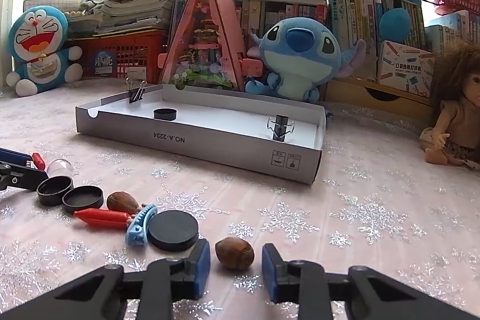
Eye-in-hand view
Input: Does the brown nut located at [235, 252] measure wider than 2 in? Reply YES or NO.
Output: NO
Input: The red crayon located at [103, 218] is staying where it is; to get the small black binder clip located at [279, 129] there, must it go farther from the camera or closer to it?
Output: Closer
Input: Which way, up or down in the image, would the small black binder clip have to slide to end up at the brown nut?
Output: Down
